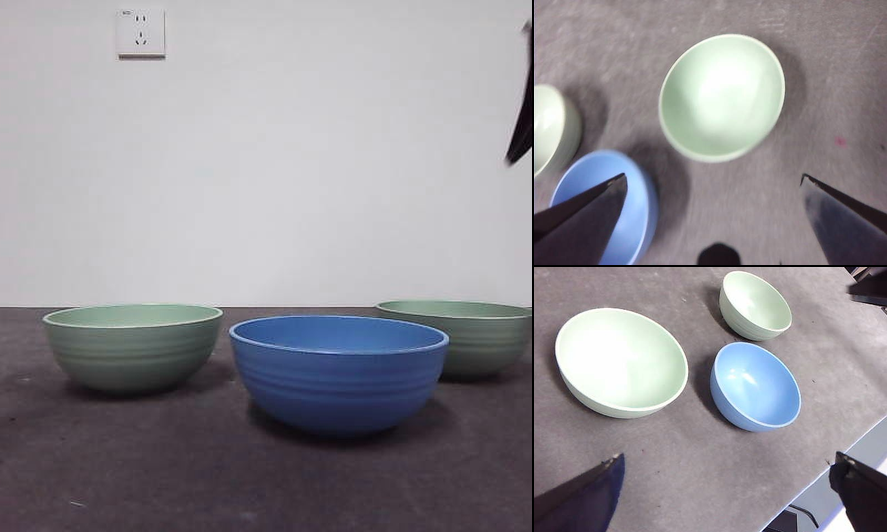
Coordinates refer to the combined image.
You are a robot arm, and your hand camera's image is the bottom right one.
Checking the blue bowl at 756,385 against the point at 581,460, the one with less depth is the point at 581,460.
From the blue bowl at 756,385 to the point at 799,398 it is 7.5 centimetres.
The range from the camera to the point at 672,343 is 38.5 centimetres.
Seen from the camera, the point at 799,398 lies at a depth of 42.2 centimetres.
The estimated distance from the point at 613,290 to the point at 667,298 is 8.5 centimetres.
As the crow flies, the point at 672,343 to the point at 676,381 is 5.2 centimetres.
